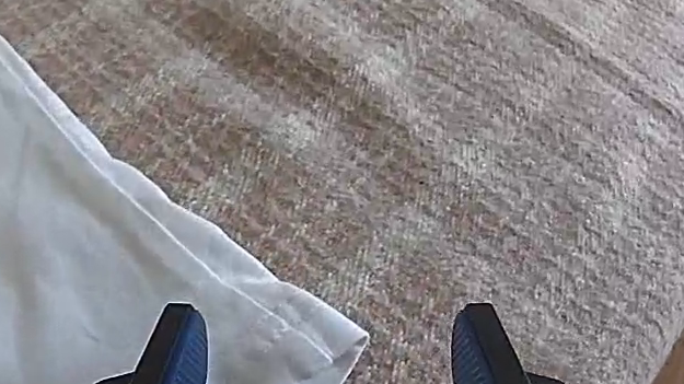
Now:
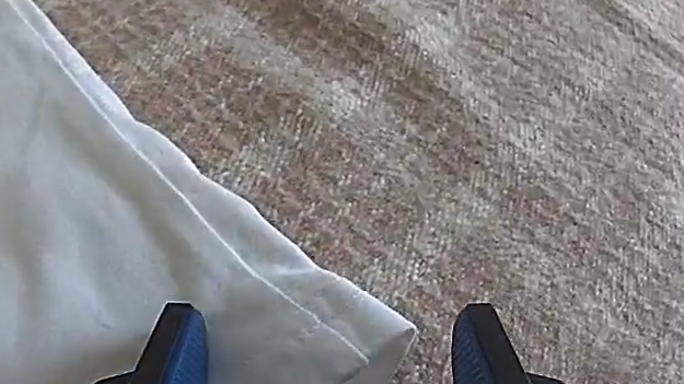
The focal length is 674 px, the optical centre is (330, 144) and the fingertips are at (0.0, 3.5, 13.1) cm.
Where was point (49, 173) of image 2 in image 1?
[38, 206]
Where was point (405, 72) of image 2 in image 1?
[355, 103]
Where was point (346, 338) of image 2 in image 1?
[313, 340]
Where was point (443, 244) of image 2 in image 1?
[391, 258]
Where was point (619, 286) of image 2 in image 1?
[558, 289]
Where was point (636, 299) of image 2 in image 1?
[574, 300]
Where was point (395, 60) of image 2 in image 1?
[346, 92]
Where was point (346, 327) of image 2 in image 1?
[312, 331]
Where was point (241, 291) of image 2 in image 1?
[217, 300]
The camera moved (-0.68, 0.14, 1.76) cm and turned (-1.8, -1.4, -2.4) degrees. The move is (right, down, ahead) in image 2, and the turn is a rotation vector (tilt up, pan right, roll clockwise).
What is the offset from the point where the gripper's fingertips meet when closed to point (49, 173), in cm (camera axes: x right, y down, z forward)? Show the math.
In image 1: (38, 206)
Lens distortion: too large to triangulate
Depth ≈ 13.8 cm
Right of the camera ≈ -6.1 cm
Down from the camera ≈ 0.6 cm
From the fingertips = (right, down, depth) − fingertips = (-6.1, 0.6, 13.8) − (0.0, 3.5, 13.1) = (-6.1, -2.9, 0.7) cm
Between the fingers? no
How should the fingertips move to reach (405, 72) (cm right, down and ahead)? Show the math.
In image 1: (355, 103)
Lens distortion: small
Without the rotation = (355, 103) rotated by (1.8, 1.4, 2.4) degrees = (374, 83)
Disparity in x = 374 − 405 = -31 px
Pixels from centre = 374 − 330 = 44 px
Depth = (focal length × move right − pixels from centre × move ahead) ÷ disparity = (674 × (-0.68) − 44 × 1.76) ÷ (-31) = (-458.32 − 77.44) ÷ (-31) = -535.76 ÷ (-31) = 17.3 cm
Right of the camera = (x − centre x) × depth ÷ focal length = (405 − 330) × 17.3 ÷ 674 = 1.9 cm
Down from the camera = (y − centre y) × depth ÷ focal length = (72 − 144) × 17.3 ÷ 674 = -1.8 cm
From the fingertips = (right, down, depth) − fingertips = (1.9, -1.8, 17.3) − (0.0, 3.5, 13.1) = (1.9, -5.3, 4.2) cm
Between the fingers? no
